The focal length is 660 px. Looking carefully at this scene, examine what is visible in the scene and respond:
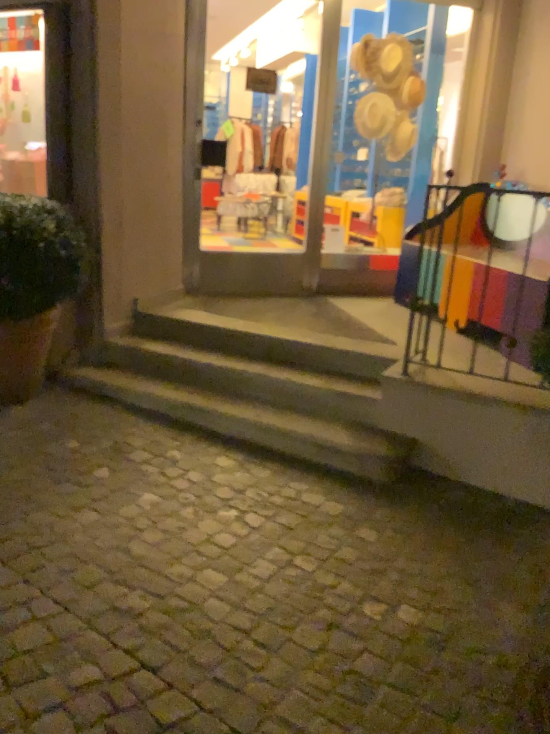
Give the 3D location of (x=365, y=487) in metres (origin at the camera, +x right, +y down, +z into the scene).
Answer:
(0.39, 0.52, 2.88)

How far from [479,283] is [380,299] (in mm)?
1224

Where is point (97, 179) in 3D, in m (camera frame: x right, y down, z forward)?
(-0.96, -1.01, 3.52)

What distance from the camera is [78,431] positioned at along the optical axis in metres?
3.11

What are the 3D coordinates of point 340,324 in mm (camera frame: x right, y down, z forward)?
(403, -263, 4048)

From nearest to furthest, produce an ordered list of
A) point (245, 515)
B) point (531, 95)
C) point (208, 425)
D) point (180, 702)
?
1. point (180, 702)
2. point (245, 515)
3. point (208, 425)
4. point (531, 95)

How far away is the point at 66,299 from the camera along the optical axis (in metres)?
3.49

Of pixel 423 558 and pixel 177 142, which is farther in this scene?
pixel 177 142

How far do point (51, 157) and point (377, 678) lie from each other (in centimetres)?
304

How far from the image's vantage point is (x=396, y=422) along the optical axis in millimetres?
3113

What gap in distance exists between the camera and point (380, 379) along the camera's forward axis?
10.4ft

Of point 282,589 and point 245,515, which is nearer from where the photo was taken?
point 282,589

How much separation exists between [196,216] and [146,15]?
1358 millimetres

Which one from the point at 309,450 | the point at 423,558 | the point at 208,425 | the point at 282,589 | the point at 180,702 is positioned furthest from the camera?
the point at 208,425

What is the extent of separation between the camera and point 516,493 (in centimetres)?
289

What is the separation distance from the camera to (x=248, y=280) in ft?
16.0

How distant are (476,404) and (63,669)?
194 centimetres

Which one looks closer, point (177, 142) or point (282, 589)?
point (282, 589)

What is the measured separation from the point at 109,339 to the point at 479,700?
110 inches

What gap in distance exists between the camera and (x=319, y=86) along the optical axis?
4.58 meters

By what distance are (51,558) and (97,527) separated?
23 cm

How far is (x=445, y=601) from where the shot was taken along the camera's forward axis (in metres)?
2.19

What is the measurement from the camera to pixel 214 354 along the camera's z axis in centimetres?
370
